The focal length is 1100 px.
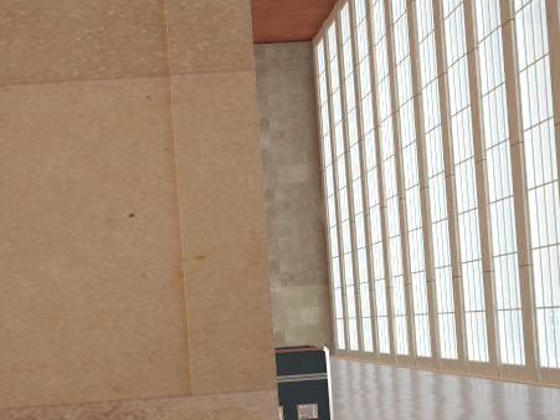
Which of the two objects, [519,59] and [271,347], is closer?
[271,347]

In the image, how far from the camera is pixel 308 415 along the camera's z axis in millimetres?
13316

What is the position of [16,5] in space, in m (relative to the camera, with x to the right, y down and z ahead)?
(-1.69, -1.30, 7.10)

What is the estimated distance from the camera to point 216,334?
7.02 metres

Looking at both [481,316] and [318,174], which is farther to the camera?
[318,174]

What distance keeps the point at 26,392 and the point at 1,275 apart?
762 mm

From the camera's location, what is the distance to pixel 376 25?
48732 millimetres

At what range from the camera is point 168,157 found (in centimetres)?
713

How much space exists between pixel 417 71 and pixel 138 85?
118 feet

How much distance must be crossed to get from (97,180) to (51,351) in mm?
1131

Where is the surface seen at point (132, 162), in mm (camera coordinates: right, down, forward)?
(-952, -307, 7094)

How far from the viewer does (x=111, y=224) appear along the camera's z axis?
7029 mm

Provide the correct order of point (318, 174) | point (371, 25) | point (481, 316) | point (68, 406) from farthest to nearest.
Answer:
1. point (318, 174)
2. point (371, 25)
3. point (481, 316)
4. point (68, 406)

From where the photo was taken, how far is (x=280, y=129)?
205 feet

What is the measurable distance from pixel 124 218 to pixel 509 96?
1067 inches

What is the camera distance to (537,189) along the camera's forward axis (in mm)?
31417

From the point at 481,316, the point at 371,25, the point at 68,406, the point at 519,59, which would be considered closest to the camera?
the point at 68,406

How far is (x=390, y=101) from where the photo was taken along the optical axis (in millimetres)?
47006

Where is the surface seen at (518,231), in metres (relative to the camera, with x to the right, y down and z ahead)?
(6.88, 0.67, 32.52)

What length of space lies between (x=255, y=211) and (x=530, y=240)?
2584 centimetres

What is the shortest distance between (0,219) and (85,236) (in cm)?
55

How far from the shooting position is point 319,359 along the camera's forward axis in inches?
524

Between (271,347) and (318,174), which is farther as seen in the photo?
(318,174)
